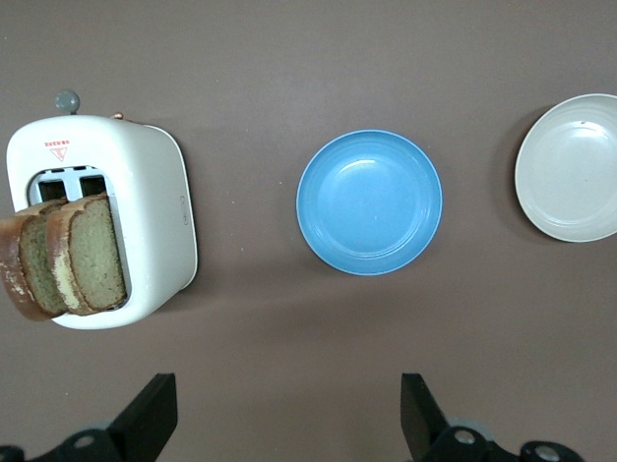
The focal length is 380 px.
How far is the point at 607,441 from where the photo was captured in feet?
1.952

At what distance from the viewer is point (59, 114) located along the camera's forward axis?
20.74 inches

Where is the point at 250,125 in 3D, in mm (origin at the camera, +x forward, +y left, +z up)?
(526, 79, 145)

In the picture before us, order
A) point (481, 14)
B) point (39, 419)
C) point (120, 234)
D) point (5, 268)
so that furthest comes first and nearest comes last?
point (39, 419), point (481, 14), point (120, 234), point (5, 268)

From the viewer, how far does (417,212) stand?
1.742ft

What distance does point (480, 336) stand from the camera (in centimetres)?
57.0

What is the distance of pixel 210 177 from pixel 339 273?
231 millimetres

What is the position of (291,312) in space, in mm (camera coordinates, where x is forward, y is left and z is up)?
(568, 25, -121)

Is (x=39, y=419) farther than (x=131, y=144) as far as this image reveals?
Yes

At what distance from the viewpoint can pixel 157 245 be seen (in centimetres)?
41.4

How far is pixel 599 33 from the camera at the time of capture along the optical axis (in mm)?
500

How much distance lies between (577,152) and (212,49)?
516 mm

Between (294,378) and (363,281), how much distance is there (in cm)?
18.7

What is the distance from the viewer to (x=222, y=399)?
59.2 cm

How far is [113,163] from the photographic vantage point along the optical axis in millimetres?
379

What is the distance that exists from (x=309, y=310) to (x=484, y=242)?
274mm

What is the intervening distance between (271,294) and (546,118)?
1.485 ft

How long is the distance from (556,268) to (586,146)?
0.176 metres

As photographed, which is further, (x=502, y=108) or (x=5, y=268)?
(x=502, y=108)

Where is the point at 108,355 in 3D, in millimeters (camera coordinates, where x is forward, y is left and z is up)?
(583, 307, -191)

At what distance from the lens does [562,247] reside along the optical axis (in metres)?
0.544

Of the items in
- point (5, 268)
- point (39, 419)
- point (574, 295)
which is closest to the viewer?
point (5, 268)

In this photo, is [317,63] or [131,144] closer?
[131,144]
